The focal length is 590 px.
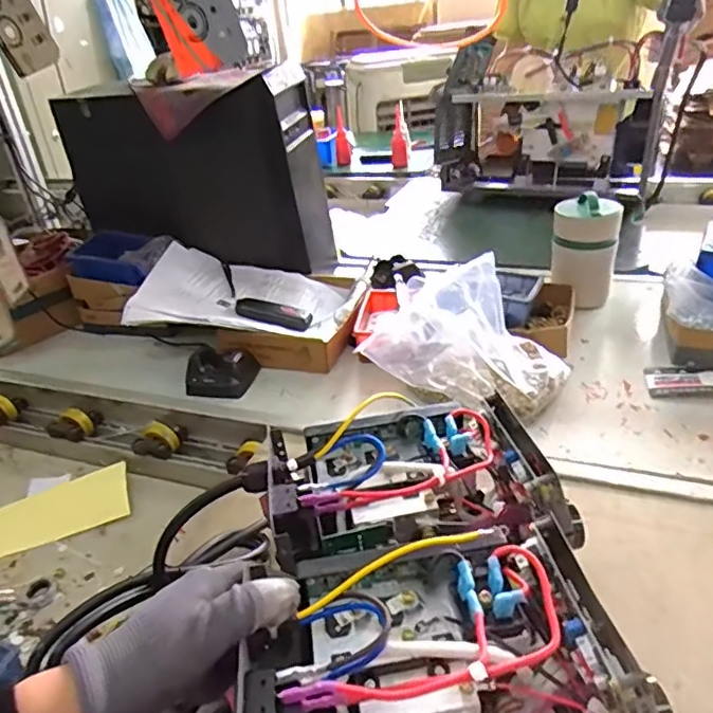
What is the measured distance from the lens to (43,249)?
1009mm

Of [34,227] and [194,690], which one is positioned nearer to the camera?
[194,690]

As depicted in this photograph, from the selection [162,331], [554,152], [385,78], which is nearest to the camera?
[162,331]

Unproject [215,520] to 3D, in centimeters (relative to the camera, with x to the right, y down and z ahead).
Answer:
(-15.5, 18.1, 65.1)

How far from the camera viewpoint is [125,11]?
7.668ft

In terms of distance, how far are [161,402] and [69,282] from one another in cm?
28.8

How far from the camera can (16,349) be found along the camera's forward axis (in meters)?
0.938

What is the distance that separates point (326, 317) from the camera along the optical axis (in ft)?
2.986

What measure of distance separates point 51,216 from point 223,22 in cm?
79.7

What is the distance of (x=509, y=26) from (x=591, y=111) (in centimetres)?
67.1

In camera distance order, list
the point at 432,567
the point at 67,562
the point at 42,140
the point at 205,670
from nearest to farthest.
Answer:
the point at 205,670 < the point at 432,567 < the point at 67,562 < the point at 42,140

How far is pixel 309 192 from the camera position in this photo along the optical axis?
1.028 m

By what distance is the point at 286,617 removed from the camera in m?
0.330

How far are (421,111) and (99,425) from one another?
1.851 m

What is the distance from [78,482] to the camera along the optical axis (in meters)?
0.770

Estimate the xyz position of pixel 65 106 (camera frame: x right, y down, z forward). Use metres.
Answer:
(-0.457, -0.393, 0.929)

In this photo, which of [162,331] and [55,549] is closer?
[55,549]

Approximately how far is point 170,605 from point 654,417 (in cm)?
58.5

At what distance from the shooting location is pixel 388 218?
1413mm

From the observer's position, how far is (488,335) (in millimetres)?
745

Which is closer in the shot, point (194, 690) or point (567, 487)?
point (194, 690)

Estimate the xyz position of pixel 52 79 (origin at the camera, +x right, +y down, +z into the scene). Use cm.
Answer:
(-79.1, -71.9, 153.9)

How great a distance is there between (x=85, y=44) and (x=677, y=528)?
2.530 m
